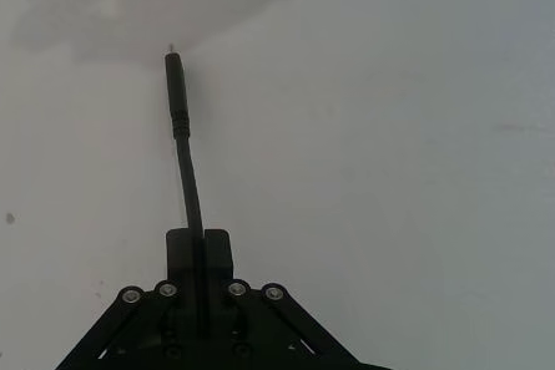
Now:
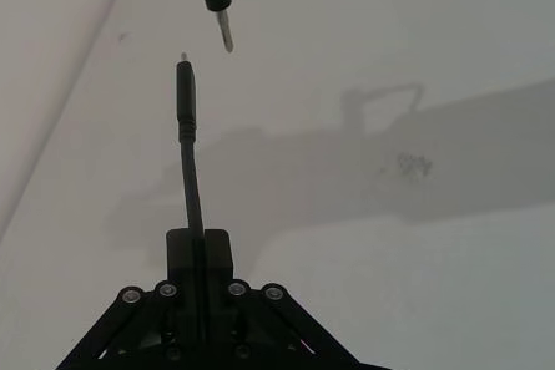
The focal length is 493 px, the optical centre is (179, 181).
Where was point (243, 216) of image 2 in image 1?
[112, 31]
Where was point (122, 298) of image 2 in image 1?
on the gripper
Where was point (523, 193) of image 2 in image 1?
out of view
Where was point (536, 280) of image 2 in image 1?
[462, 55]
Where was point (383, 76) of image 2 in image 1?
out of view
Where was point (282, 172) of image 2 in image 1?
out of view
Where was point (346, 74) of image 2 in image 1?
out of view
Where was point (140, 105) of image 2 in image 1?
out of view
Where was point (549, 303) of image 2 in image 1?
[475, 80]
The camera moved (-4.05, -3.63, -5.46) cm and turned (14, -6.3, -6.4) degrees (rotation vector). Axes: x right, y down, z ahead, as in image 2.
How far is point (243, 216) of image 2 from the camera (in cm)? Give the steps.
Match in image 1: (112, 31)
Lens distortion: small
Without the rotation = (112, 31) rotated by (-14, 6.3, 6.4) degrees = (178, 153)
Shift in x = 178 − 243 = -65 px
Pixels from centre = 178 − 179 = -1 px
Depth = (focal length × move right − pixels from centre × move ahead) / shift = (493 × (-4.05) − (-1) × (-5.46)) / (-65) = (-1996.65 − 5.46) / (-65) = -2002.11 / (-65) = 30.8 cm
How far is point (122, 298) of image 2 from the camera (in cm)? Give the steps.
Match in image 1: it moves with the camera, so can't triangulate
Depth by eye ≈ 14.3 cm
